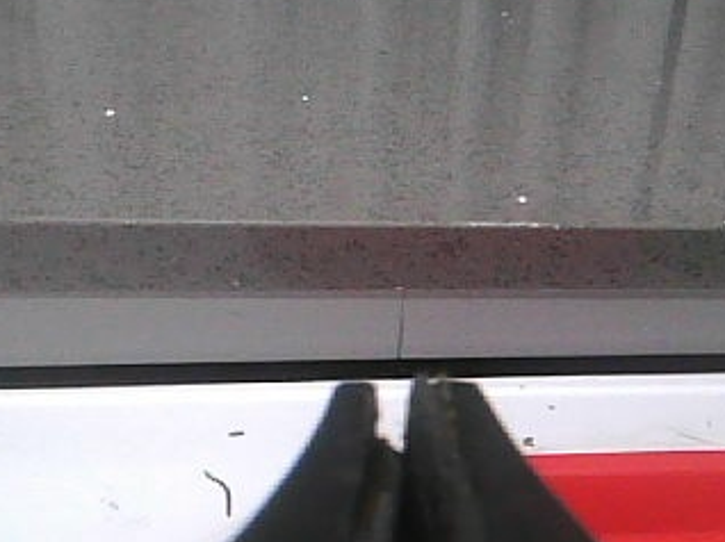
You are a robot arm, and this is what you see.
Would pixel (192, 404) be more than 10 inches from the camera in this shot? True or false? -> True
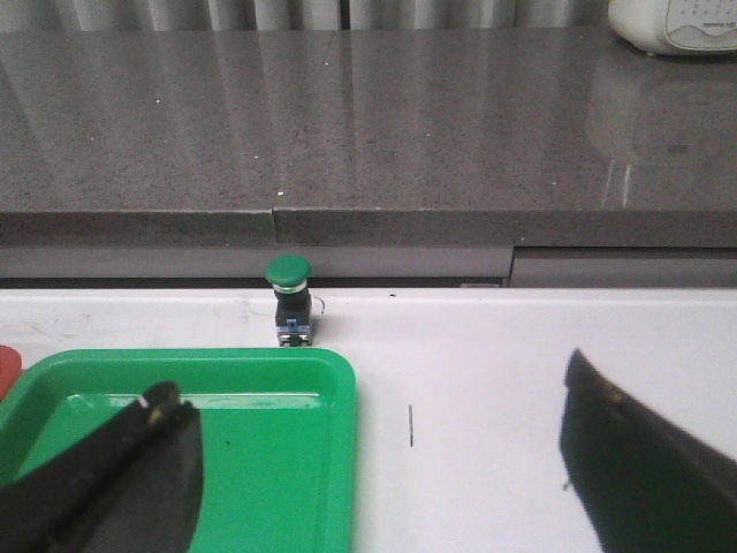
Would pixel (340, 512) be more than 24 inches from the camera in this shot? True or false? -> False
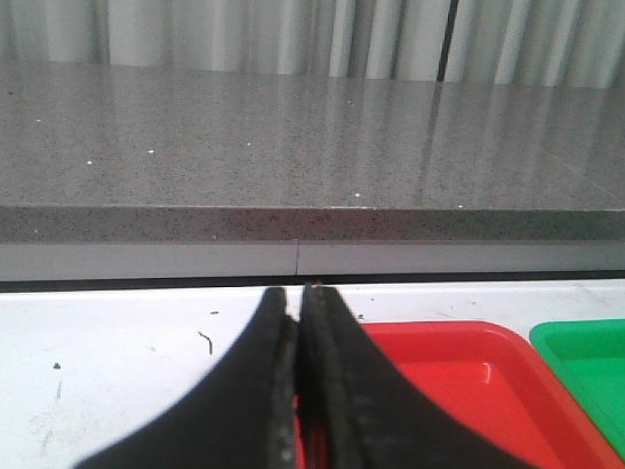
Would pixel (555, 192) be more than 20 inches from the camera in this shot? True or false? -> True
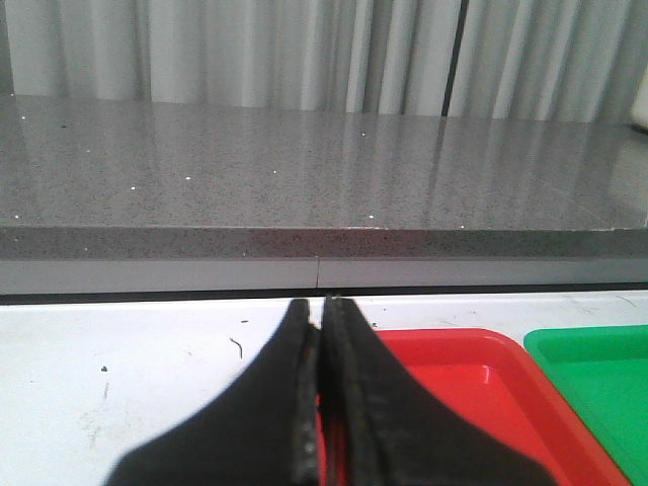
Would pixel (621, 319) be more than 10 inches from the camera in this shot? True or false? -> True
